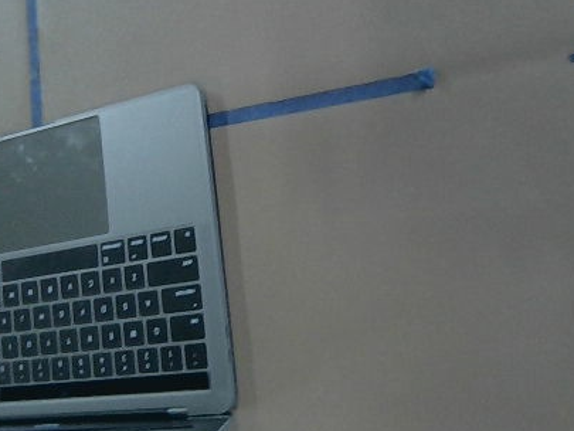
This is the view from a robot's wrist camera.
(1) How far do you reckon the surface at x=233, y=121 is from the surface at x=339, y=409? Roughly is fine.
Solution: roughly 19 cm
(2) Need depth of the surface at x=275, y=366 from the camera. Roughly is fine.
Solution: roughly 40 cm
(3) Estimate the distance from the camera to the surface at x=498, y=6. Roughly is fine.
Solution: roughly 35 cm
(4) Give the depth of the surface at x=390, y=84 relative to the camera. Roughly is fine.
Solution: roughly 38 cm
